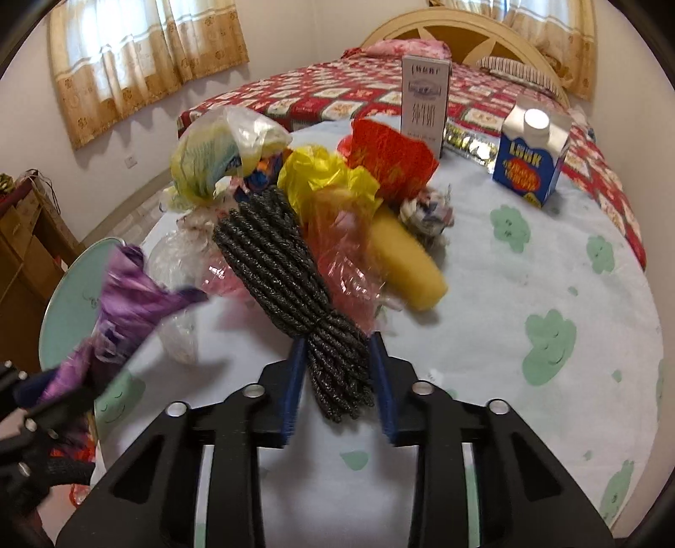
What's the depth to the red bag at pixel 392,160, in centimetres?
16.1 centimeters

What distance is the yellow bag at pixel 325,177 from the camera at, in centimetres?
13.9 centimeters

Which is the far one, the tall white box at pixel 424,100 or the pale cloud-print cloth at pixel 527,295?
the tall white box

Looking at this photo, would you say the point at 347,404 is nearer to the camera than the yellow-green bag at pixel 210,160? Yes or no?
yes

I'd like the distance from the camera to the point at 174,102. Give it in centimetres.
135.5 centimeters

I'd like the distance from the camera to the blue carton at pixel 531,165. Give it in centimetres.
19.8 centimeters

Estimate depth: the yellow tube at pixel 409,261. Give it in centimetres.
15.1 centimeters

